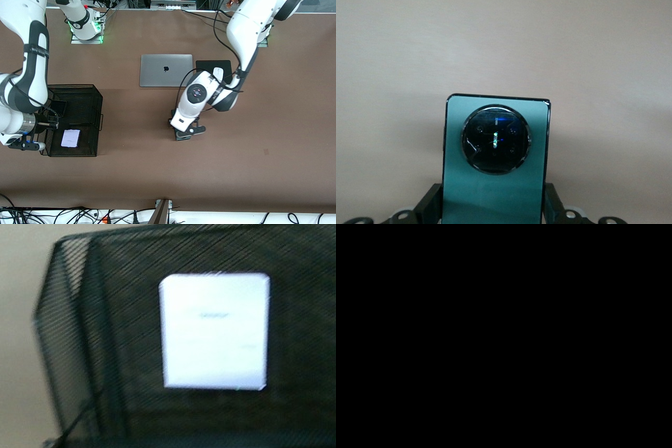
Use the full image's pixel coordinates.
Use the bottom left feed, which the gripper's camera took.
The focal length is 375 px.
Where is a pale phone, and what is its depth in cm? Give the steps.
Pixel: (214, 330)
Edges: (214, 273), (214, 389)
Size in the image = 389 - 273 = 116 px
Physical size ≈ 8.4 cm
Depth = focal length · physical size / size in the image = 375 · 8.4 / 116 = 27.2 cm
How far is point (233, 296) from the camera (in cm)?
25.5
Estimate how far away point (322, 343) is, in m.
0.337
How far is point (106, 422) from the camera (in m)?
0.348
